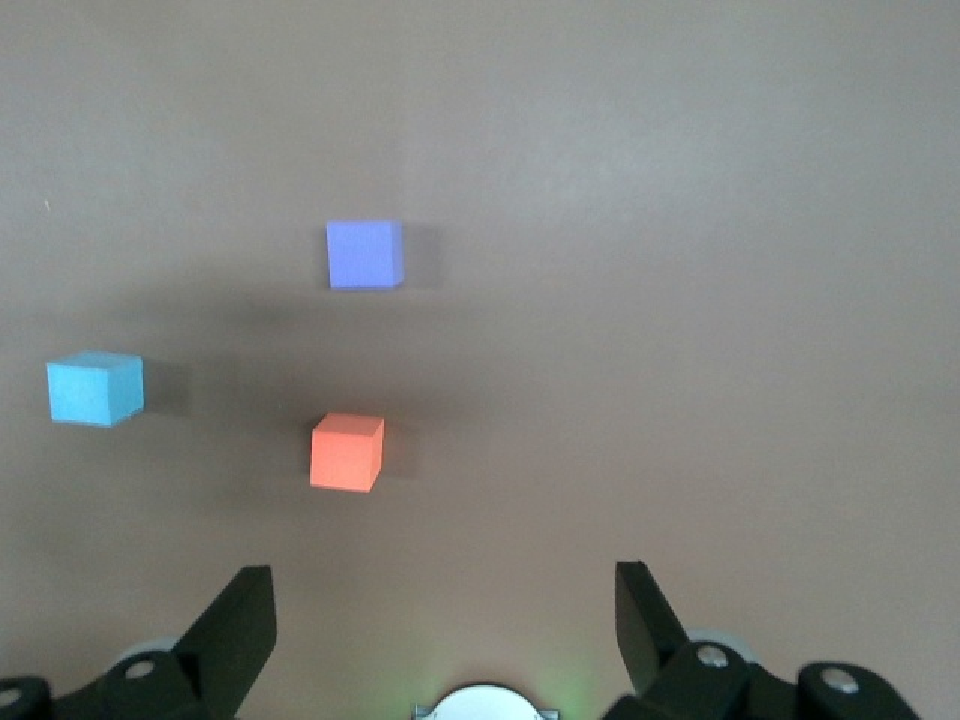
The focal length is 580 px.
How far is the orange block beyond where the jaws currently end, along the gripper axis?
41.4 cm.
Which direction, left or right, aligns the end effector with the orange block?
Left.
